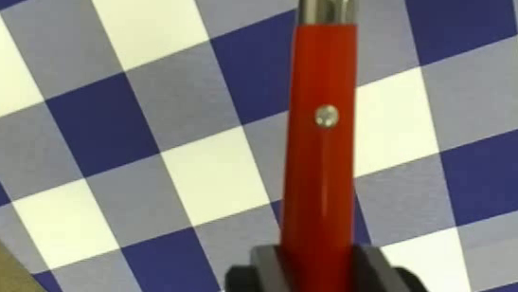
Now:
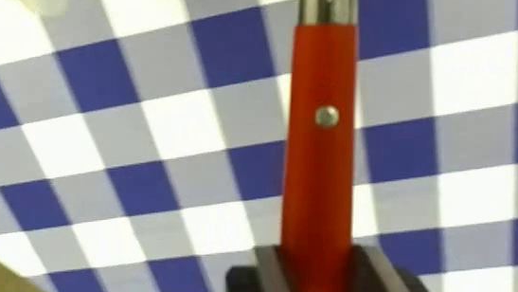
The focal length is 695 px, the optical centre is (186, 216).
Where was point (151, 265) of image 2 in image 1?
out of view
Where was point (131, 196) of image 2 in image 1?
hidden
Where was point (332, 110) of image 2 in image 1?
moved
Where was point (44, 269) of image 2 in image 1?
out of view
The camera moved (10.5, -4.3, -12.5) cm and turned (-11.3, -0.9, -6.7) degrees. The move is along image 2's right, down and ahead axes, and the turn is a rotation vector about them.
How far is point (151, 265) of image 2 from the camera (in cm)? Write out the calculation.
Match in image 1: out of view, so can't triangulate
Depth by eye ≈ 50.7 cm
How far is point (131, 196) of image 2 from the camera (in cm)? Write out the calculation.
Match in image 1: hidden, so can't triangulate
Depth by eye ≈ 46.4 cm
